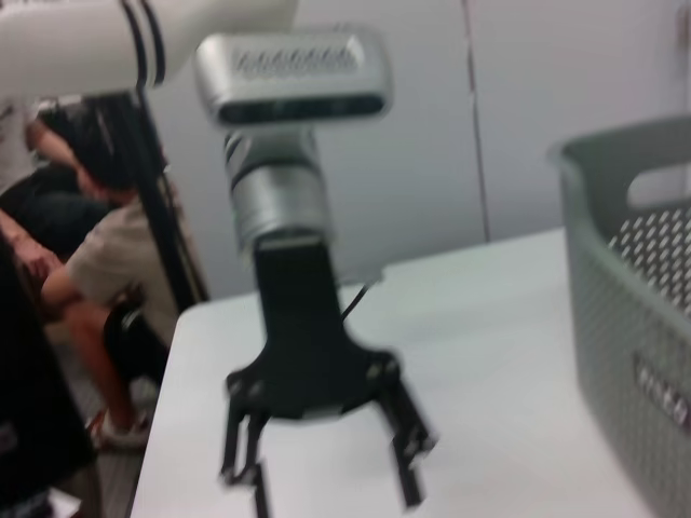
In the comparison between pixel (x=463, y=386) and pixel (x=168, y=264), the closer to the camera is pixel (x=463, y=386).
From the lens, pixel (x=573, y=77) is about 77 cm away.
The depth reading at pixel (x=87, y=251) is 141 cm.
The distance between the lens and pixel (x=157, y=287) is 145 cm.
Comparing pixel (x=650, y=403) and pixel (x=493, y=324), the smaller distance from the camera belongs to pixel (x=650, y=403).
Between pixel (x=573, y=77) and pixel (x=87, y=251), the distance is 107 cm.
